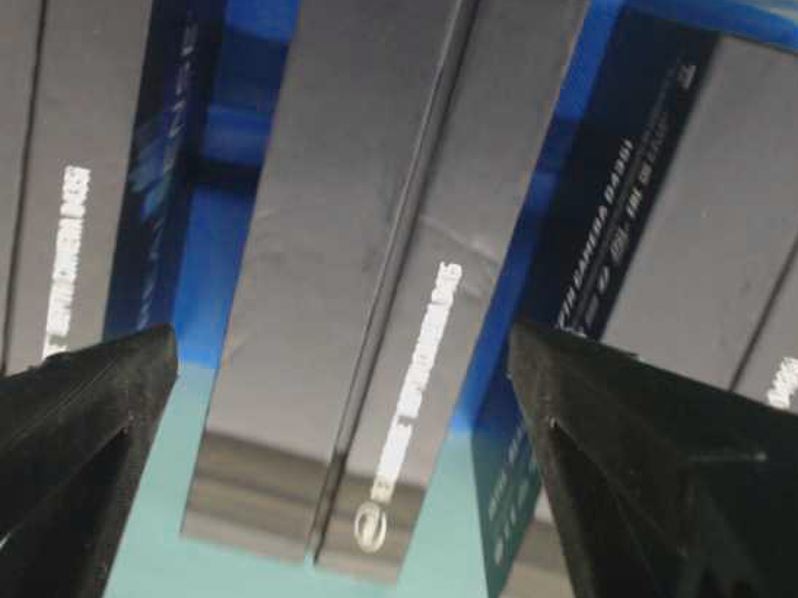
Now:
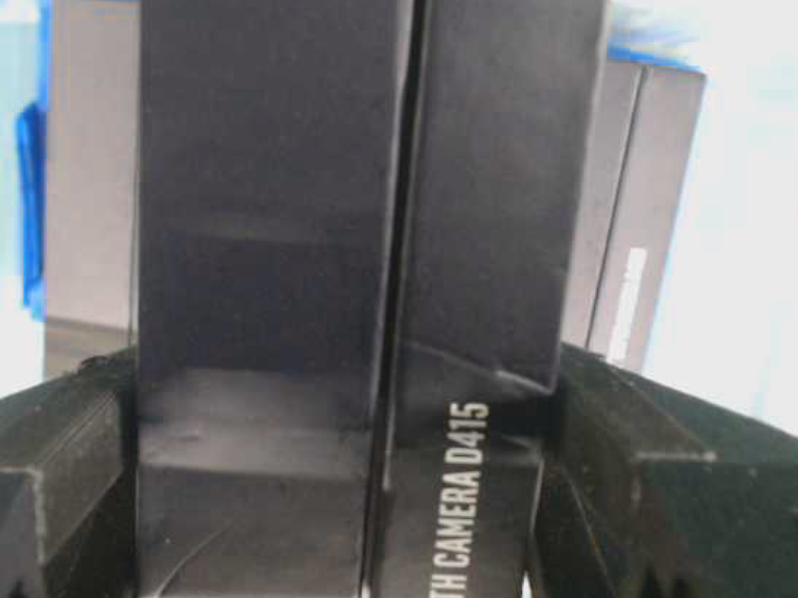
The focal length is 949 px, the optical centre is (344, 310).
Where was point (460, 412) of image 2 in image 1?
moved
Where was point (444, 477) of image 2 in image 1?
moved
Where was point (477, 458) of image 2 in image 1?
moved
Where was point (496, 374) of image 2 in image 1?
moved
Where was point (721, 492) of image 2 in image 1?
on the gripper
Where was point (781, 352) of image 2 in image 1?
out of view
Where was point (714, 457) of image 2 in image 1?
on the gripper
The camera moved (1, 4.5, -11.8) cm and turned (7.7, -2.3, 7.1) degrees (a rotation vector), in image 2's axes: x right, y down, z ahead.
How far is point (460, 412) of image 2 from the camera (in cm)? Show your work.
In image 1: it moved, so can't triangulate
Estimated depth ≈ 12.0 cm
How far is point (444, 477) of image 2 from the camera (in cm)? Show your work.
In image 1: it moved, so can't triangulate
Estimated depth ≈ 12.3 cm
